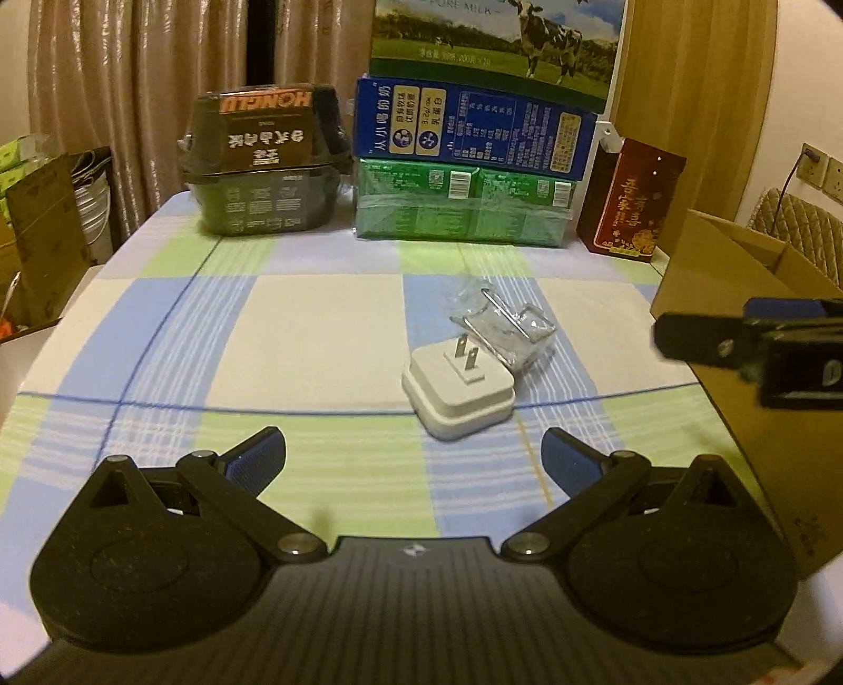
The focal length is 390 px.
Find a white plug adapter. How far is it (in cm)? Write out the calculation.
Location: (458, 391)
Edge pixels: (411, 404), (504, 366)
Span in pixels = sqrt((504 - 411)^2 + (404 - 366)^2) = 100 px
Real span: about 6.5 cm
Distance from the camera = focal length * real span / span in pixels = 390 * 6.5 / 100 = 25.4 cm
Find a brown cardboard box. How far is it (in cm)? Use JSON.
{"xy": [721, 265], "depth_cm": 26.6}
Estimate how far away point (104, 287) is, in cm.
32.1
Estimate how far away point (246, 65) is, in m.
0.99
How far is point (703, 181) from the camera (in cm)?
65.6
